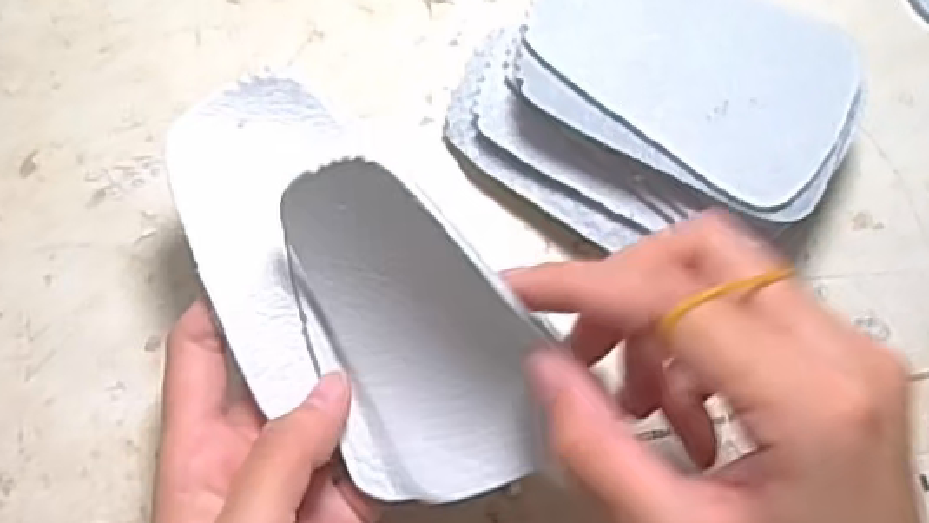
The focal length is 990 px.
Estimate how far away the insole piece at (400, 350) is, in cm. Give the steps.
Edge pixels: (356, 155), (467, 499)
Physical size ≈ 9.5 cm
Size in the image = √((467 - 356)² + (499 - 155)²) = 361 px
Distance = focal length × physical size / size in the image = 990 × 9.5 / 361 = 26.1 cm
